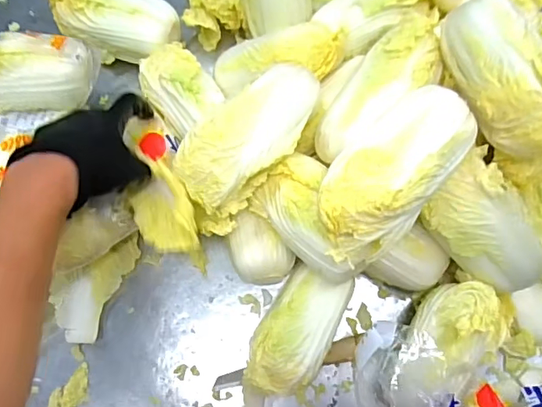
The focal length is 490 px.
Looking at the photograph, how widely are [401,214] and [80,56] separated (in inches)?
13.95

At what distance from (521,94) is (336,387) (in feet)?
1.063

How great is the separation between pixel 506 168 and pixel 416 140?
121 millimetres

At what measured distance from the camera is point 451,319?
0.446m

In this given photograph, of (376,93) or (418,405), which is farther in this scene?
(376,93)

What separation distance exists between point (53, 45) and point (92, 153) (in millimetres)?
141

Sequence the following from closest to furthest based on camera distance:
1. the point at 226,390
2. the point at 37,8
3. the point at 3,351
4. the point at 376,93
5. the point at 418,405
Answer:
1. the point at 3,351
2. the point at 418,405
3. the point at 376,93
4. the point at 226,390
5. the point at 37,8

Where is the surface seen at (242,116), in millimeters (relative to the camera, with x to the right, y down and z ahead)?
(-28, -78, 464)

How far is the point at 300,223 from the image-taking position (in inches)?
17.84

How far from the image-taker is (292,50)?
0.501 meters

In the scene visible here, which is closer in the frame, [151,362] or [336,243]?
[336,243]

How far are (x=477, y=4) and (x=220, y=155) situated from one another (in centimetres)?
24.7

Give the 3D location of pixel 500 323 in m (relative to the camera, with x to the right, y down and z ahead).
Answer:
(0.226, 0.122, 0.485)

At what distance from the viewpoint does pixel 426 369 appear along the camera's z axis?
418 mm

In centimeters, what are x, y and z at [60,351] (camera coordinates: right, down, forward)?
(-23.8, 16.8, 51.6)

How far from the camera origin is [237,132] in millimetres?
459

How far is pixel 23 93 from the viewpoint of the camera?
502 millimetres

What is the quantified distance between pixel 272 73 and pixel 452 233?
21.8 cm

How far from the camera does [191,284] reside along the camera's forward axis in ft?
1.783

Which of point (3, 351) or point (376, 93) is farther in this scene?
point (376, 93)

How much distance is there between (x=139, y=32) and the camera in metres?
0.563

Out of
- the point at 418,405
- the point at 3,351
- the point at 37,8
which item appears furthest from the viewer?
the point at 37,8

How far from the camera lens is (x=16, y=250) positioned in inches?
12.58
